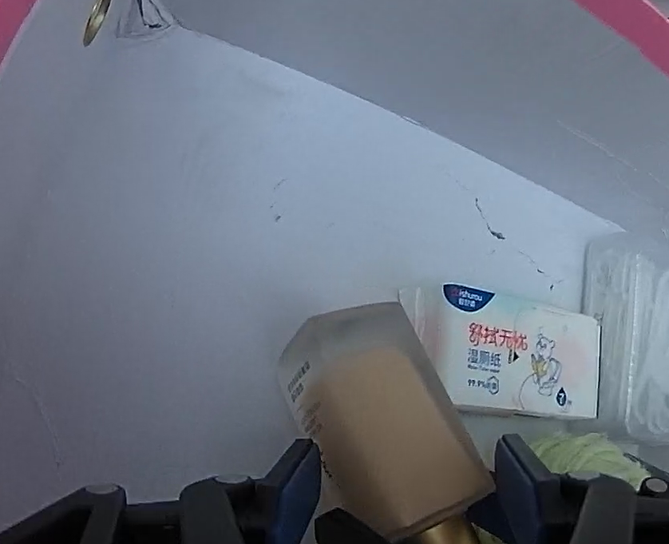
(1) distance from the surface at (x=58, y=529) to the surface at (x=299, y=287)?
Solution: Around 0.124m.
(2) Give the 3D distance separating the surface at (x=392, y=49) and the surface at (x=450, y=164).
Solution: The distance is about 0.061m.
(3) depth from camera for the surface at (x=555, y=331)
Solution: 0.217m or so.
